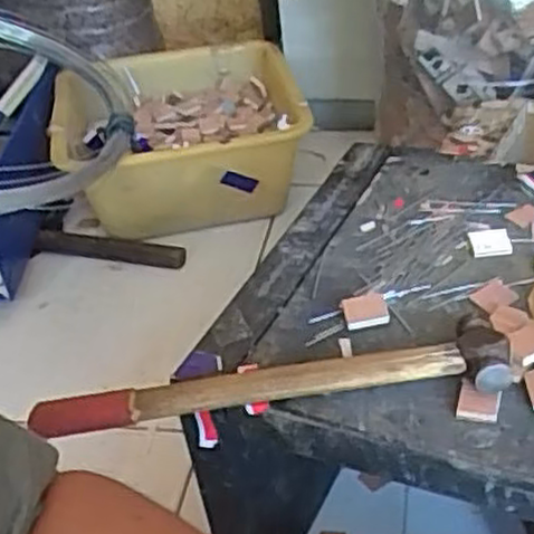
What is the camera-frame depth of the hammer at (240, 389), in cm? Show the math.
Edge pixels: (38, 404), (510, 355)
Real span across the line of sight ≈ 24.5 cm
Span in the image = √((510 − 38)² + (404 − 355)²) = 475 px
Focal length ≈ 820 px
Distance from the camera = focal length × real span / span in the image = 820 × 24.5 / 475 = 42.3 cm
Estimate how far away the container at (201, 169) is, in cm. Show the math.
Edge pixels: (47, 130), (311, 130)
Real span across the line of sight ≈ 31.4 cm
Span in the image = 311 − 47 = 264 px
Distance from the camera = focal length × real span / span in the image = 820 × 31.4 / 264 = 97.5 cm
